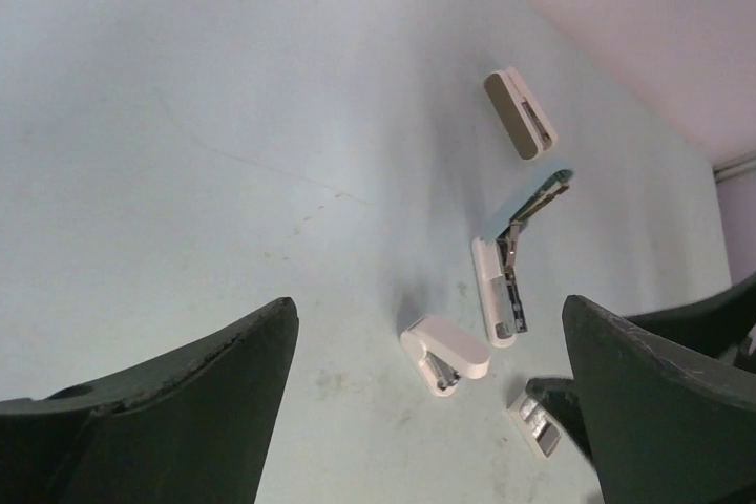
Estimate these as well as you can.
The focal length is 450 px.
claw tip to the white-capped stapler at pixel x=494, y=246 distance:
11 in
